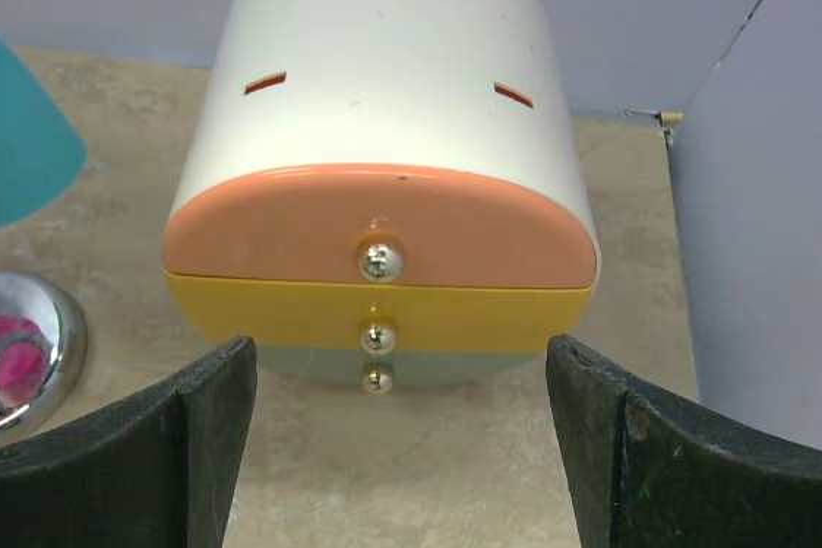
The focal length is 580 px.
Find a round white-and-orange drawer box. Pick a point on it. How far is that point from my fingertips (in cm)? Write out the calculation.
Where the fingertips would meet: pixel (397, 347), depth ≈ 15.0 cm
Round white-and-orange drawer box: pixel (381, 205), depth ≈ 23.7 cm
Ahead = object depth - fingertip depth = 23.7 - 15.0 = 8.7 cm
Right of the fingertips ≈ -0.7 cm
Down from the fingertips ≈ -4.9 cm
Straight-line distance = √(ahead² + right² + down²) = √(8.7² + (-0.7)² + (-4.9)²) = 10.0 cm
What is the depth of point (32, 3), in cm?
56.8
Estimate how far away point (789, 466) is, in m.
0.066
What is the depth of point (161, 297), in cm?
47.4
